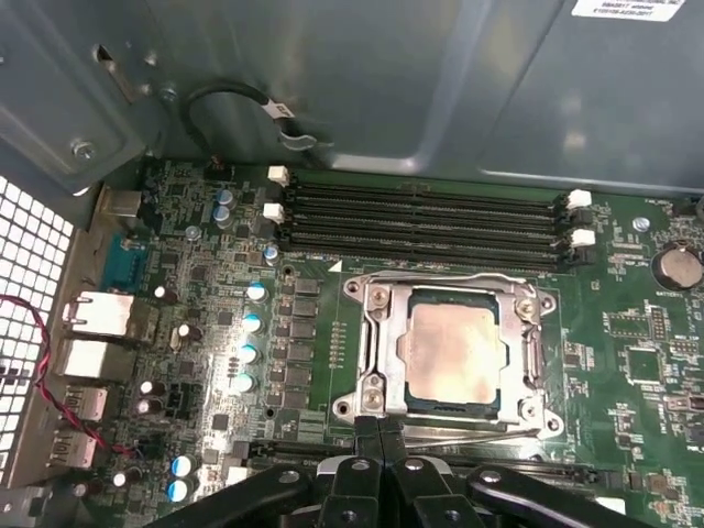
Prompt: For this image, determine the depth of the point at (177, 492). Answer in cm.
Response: 17.6

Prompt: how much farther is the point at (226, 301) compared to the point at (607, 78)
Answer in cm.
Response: 5.1

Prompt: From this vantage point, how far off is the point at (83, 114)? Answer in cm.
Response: 14.6

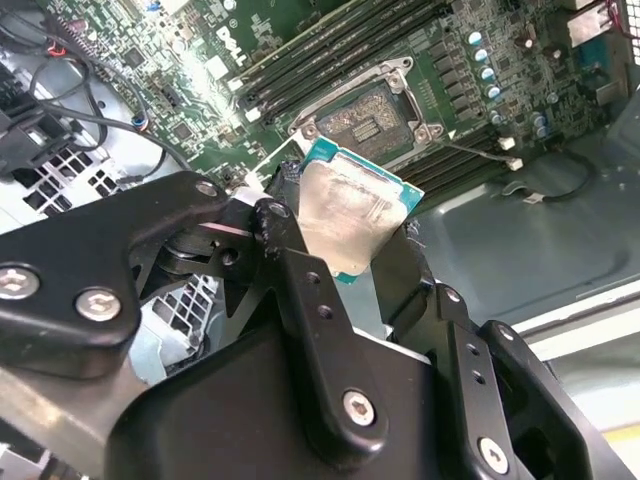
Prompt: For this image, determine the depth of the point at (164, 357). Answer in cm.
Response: 33.7

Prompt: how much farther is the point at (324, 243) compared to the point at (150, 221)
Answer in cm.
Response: 7.1

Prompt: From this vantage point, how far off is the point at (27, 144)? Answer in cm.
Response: 23.5

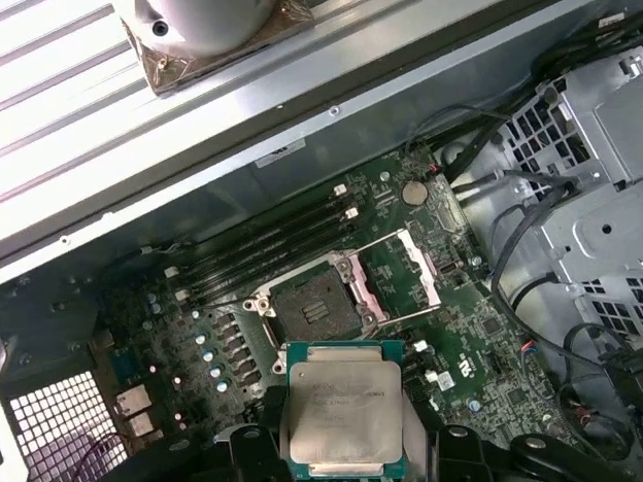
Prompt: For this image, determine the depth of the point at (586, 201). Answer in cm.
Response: 25.0

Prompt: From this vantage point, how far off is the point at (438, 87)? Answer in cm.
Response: 24.7

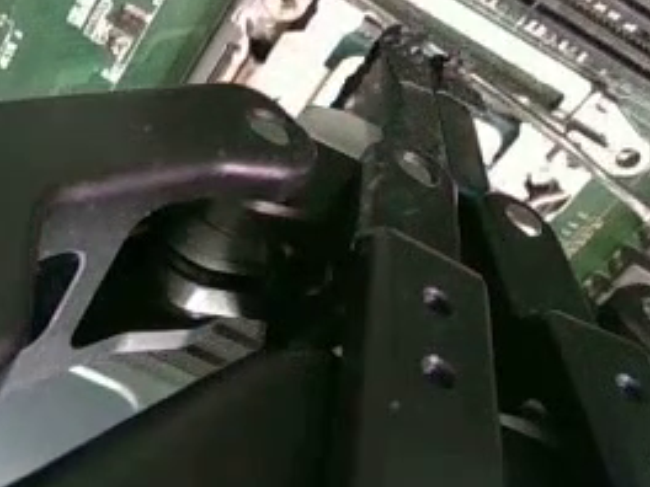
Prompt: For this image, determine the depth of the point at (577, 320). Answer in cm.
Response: 10.1

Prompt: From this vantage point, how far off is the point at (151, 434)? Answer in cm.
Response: 7.4

